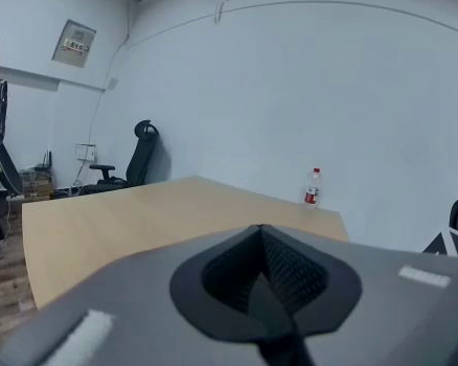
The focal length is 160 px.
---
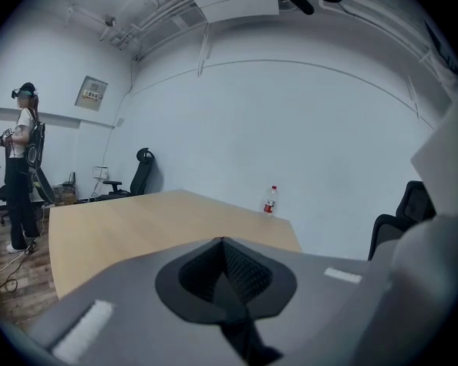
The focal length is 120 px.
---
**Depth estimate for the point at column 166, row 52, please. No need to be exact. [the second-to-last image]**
1.27 m.

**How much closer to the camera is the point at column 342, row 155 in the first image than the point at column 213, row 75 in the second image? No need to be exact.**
0.24 m.

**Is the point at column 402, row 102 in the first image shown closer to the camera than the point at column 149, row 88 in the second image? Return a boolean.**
True

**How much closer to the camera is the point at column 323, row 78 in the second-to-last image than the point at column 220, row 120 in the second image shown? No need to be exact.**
0.30 m.

